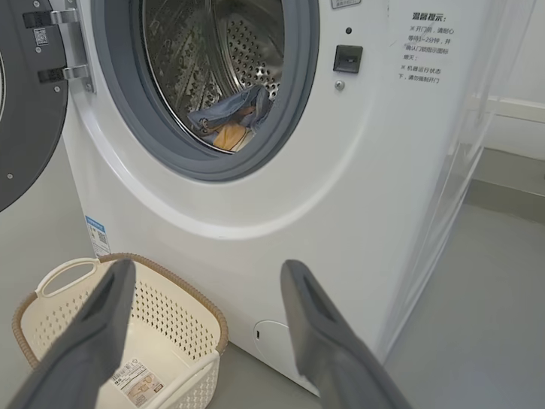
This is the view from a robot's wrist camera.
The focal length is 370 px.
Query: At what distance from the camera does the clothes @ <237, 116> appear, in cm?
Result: 57
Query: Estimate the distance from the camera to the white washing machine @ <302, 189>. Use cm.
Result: 39
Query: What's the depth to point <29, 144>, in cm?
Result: 47
